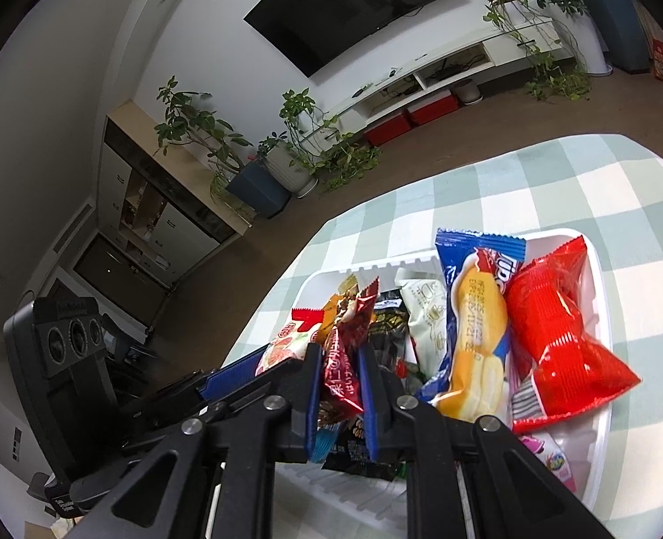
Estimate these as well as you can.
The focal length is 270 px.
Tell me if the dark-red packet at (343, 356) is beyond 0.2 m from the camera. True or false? False
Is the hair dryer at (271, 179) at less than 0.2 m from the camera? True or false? This photo doesn't show any hair dryer.
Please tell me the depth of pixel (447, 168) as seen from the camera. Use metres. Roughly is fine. About 1.2 m
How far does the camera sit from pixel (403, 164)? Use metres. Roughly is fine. About 1.5 m
